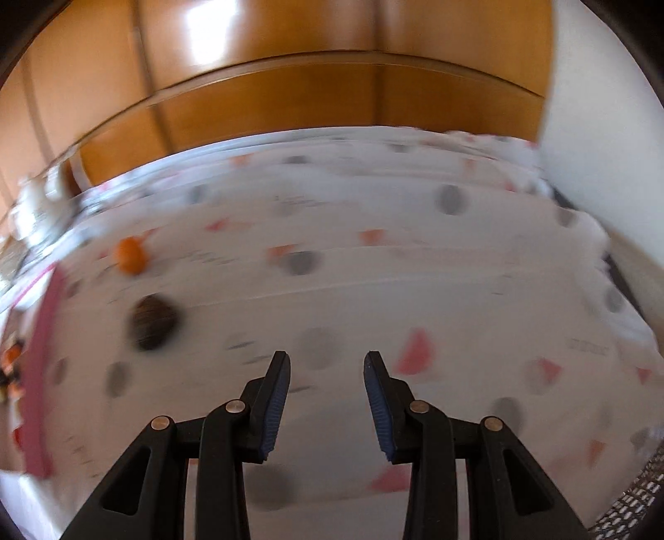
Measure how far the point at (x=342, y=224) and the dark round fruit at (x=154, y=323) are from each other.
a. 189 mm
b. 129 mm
a

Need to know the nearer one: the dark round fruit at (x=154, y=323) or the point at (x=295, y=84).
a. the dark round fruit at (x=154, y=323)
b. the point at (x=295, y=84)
a

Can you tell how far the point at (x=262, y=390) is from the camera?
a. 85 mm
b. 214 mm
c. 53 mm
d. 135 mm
a

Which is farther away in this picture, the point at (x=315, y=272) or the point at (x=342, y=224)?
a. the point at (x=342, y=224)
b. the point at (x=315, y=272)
a

